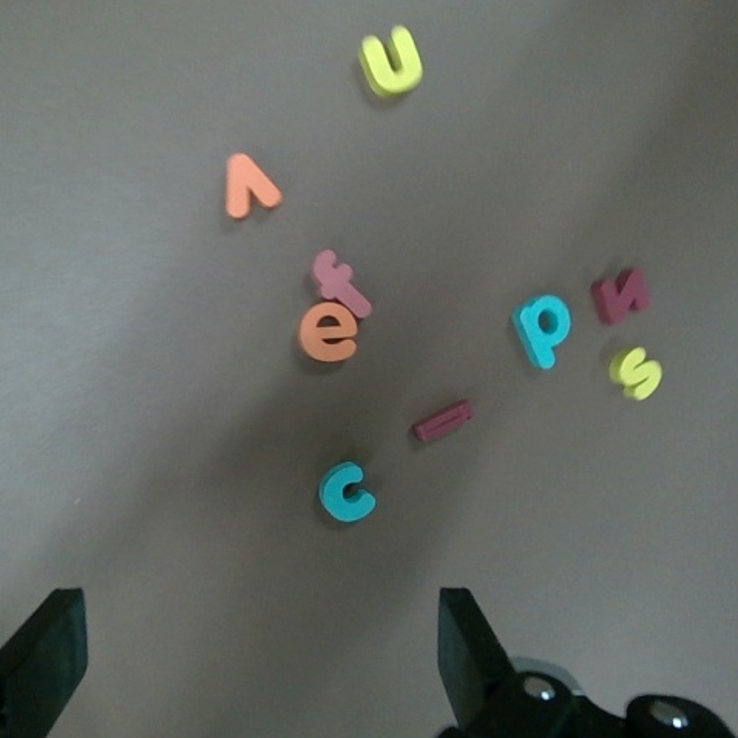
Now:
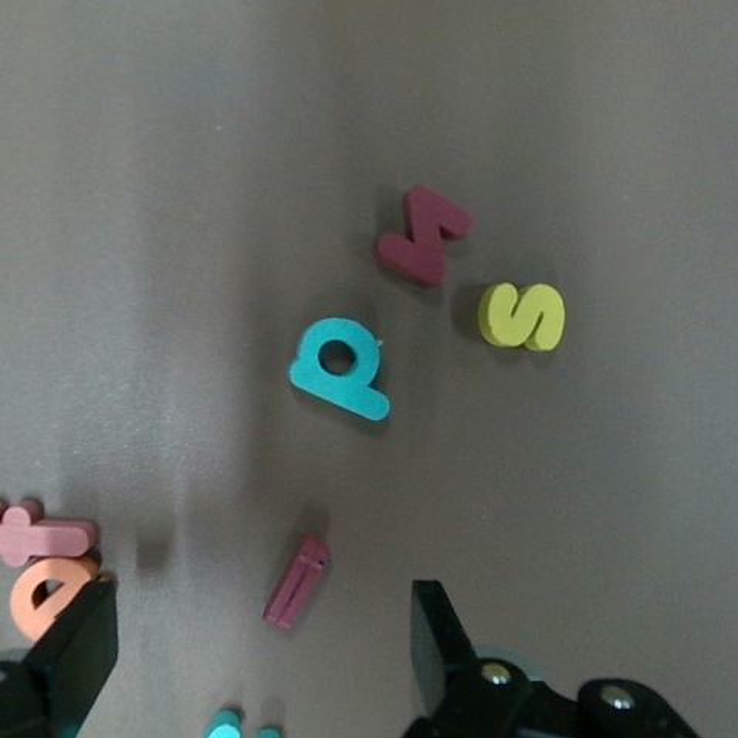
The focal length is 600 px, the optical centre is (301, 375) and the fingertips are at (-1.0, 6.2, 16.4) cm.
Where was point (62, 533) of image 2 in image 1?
[359, 298]
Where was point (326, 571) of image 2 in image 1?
[467, 424]
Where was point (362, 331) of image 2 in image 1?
[567, 318]
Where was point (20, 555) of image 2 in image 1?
[331, 292]
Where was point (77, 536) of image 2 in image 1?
[366, 306]
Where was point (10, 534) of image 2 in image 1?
[334, 278]
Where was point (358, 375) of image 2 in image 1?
[550, 338]
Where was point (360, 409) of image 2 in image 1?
[539, 355]
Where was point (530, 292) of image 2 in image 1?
[649, 362]
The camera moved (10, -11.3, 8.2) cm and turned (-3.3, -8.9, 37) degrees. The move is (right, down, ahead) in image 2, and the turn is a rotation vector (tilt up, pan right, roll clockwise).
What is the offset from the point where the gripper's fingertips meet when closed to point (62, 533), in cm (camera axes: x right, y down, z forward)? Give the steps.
Match in image 1: (359, 298)
Lens distortion: small
Corrected for the turn = (359, 298) rotated by (3.3, 8.9, -37) degrees = (378, 213)
Shift in y = 213 - 533 = -320 px
Pixels from centre = 213 - 375 = -162 px
Depth = (focal length × move down - pixels from centre × move ahead) / shift = (600 × (-11.3) - (-162) × 8.2) / (-320) = (-6780 - (-1328.4)) / (-320) = -5451.6 / (-320) = 17.0 cm
Right of the camera = (x - centre x) × depth / focal length = (62 - 301) × 17.0 / 600 = -6.8 cm
Down from the camera = (y - centre y) × depth / focal length = (533 - 375) × 17.0 / 600 = 4.5 cm
From the fingertips = (right, down, depth) - fingertips = (-6.8, 4.5, 17.0) - (-1.0, 6.2, 16.4) = (-5.8, -1.7, 0.6) cm
Would the fingertips close on that exact spot? no
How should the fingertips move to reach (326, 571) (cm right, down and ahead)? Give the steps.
Match in image 1: (467, 424)
Lens distortion: small
Corrected for the turn = (467, 424) rotated by (3.3, 8.9, -37) degrees = (551, 247)
Shift in y = 247 - 571 = -324 px
Pixels from centre = 247 - 375 = -128 px
Depth = (focal length × move down - pixels from centre × move ahead) / shift = (600 × (-11.3) - (-128) × 8.2) / (-324) = (-6780 - (-1049.6)) / (-324) = -5730.4 / (-324) = 17.7 cm
Right of the camera = (x - centre x) × depth / focal length = (326 - 301) × 17.7 / 600 = 0.7 cm
Down from the camera = (y - centre y) × depth / focal length = (571 - 375) × 17.7 / 600 = 5.8 cm
From the fingertips = (right, down, depth) - fingertips = (0.7, 5.8, 17.7) - (-1.0, 6.2, 16.4) = (1.7, -0.4, 1.3) cm
Would the fingertips close on that exact spot? maybe
